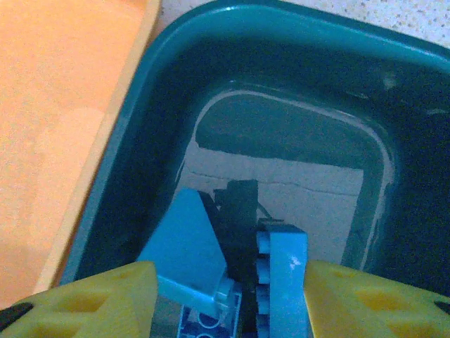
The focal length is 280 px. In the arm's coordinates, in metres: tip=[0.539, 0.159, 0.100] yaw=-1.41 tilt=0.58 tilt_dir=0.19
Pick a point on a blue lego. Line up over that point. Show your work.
Blue lego: pixel (282, 317)
Where the gripper would land: (232, 241)
Error right in the image ≈ 0.025 m
Error up in the image ≈ -0.033 m
Image right, in the arm's axes = (cos(yaw), sin(yaw)) = (cos(-1.41), sin(-1.41)) = (0.160, -0.987)
Image up, in the arm's axes = (-sin(yaw), cos(yaw)) = (0.987, 0.160)
Move = error right * image right + error up * image up = 0.025 * (0.160, -0.987) + (-0.033) * (0.987, 0.160) = (-0.029, -0.030) m
Target = tip + move = (0.539, 0.159) + (-0.029, -0.030) = (0.510, 0.129) m
Length of the move = sqrt((-0.029)^2 + (-0.030)^2) = 0.042 m
Already lined up (within 0.02 m)? 0.042 >= 0.02, so no
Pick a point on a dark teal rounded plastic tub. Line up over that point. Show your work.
Dark teal rounded plastic tub: pixel (378, 81)
Where the gripper would land: (232, 241)
Error right in the image ≈ 0.075 m
Error up in the image ≈ 0.083 m
Image right, in the arm's axes = (cos(yaw), sin(yaw)) = (cos(-1.41), sin(-1.41)) = (0.160, -0.987)
Image up, in the arm's axes = (-sin(yaw), cos(yaw)) = (0.987, 0.160)
Move = error right * image right + error up * image up = 0.075 * (0.160, -0.987) + 0.083 * (0.987, 0.160) = (0.094, -0.061) m
Target = tip + move = (0.539, 0.159) + (0.094, -0.061) = (0.633, 0.098) m
Length of the move = sqrt(0.094^2 + (-0.061)^2) = 0.112 m
Already lined up (within 0.02 m)? 0.112 >= 0.02, so no
